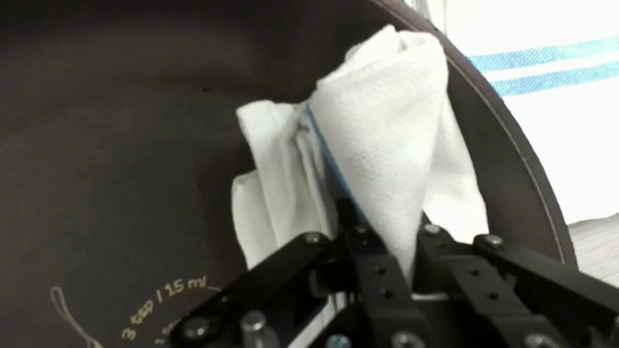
[request] Which sits further from the lens, the white dish cloth located at column 382, row 121 or pixel column 478, row 172? Use a full sentence.
[reply] For pixel column 478, row 172 versus the white dish cloth located at column 382, row 121, the deeper object is pixel column 478, row 172.
[request] How distant is pixel column 478, row 172 from the white dish cloth located at column 382, row 121? Use a full sentence.
[reply] Pixel column 478, row 172 lies at a distance from the white dish cloth located at column 382, row 121 of about 71 mm.
[request] Find how much deeper pixel column 177, row 193 is than pixel column 603, row 290 in this image. Use a full sentence.
[reply] Seen from the camera, pixel column 177, row 193 lies further off than pixel column 603, row 290 by about 60 mm.
[request] I want to know how far pixel column 150, row 29 is from the camera. Use a full sentence.
[reply] Pixel column 150, row 29 has a depth from the camera of 139 mm.
[request] does the camera sit more than 300 mm from pixel column 175, row 38
(yes/no)
[reply] No
[request] What's the as-the-crow-flies distance from pixel column 154, row 145 to pixel column 603, row 290? Use a full sentence.
[reply] The straight-line distance between pixel column 154, row 145 and pixel column 603, row 290 is 168 mm.
[request] I'd like the distance from the camera to pixel column 154, row 145. Use a full sentence.
[reply] Pixel column 154, row 145 lies at roughly 158 mm from the camera.
[request] does the camera sit more than 300 mm from pixel column 166, row 20
(yes/no)
[reply] No
